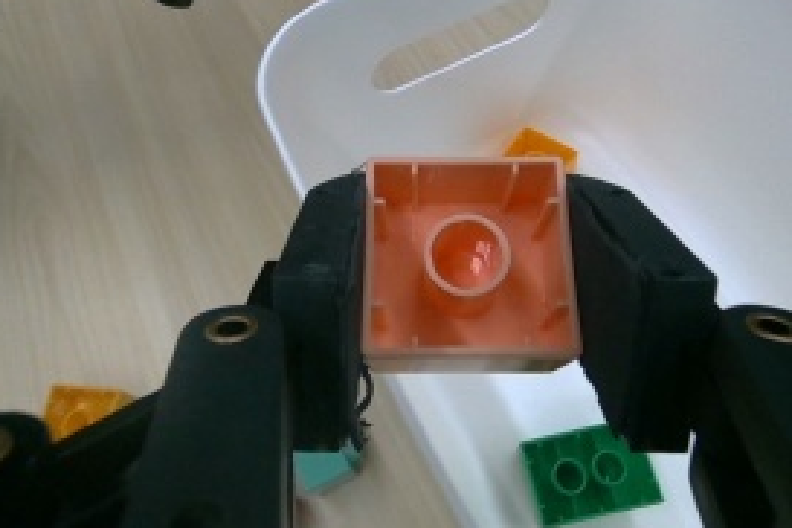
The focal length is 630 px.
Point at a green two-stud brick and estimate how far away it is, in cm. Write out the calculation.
Location: (590, 471)
Edges: (531, 486), (649, 459)
Size in pixels = sqrt((649 - 531)^2 + (486 - 459)^2) = 121 px
True size: about 4.7 cm
Depth = focal length * true size / size in pixels = 630 * 4.7 / 121 = 24.5 cm
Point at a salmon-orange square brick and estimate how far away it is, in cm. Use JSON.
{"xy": [465, 262], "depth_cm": 10.5}
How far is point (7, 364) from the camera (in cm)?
30.4
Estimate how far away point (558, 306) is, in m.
0.093
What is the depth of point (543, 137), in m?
0.322
